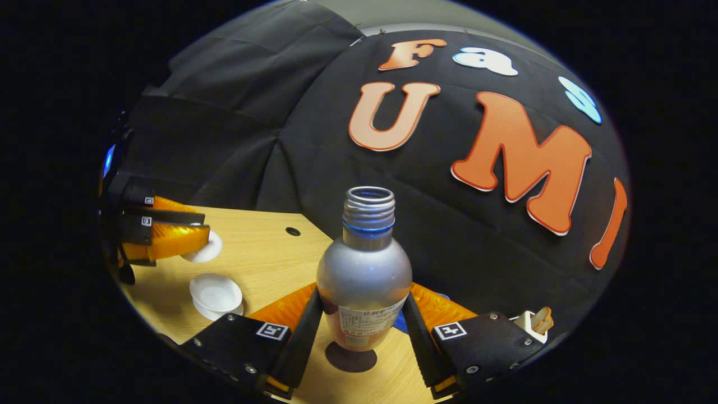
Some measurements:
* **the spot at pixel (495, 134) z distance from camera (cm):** 28.4
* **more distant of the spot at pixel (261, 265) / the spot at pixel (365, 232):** spot at pixel (261, 265)
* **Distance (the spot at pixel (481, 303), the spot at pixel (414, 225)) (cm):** 30.3
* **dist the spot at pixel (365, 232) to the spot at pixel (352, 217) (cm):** 1.0
